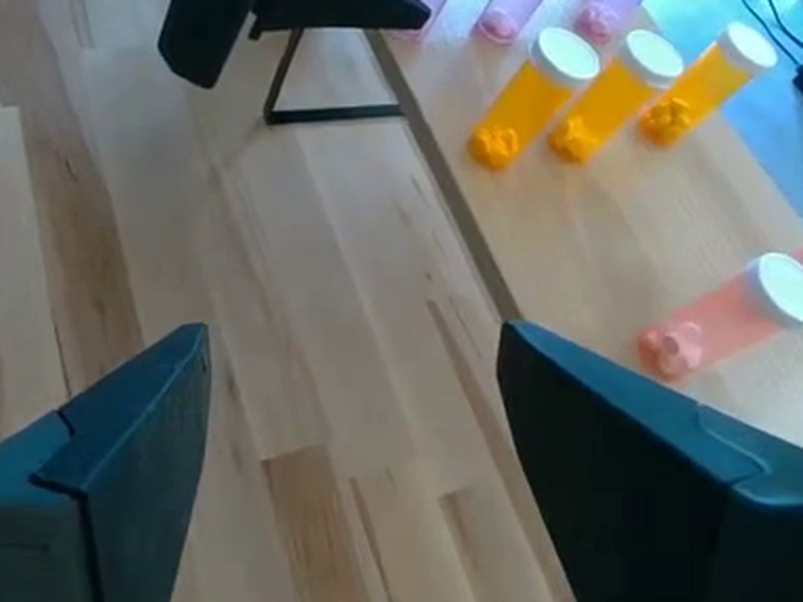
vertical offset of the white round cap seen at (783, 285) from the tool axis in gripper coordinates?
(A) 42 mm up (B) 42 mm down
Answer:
B
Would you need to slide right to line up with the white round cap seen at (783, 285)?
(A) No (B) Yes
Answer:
B
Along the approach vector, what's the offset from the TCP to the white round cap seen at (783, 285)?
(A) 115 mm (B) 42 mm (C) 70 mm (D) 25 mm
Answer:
A
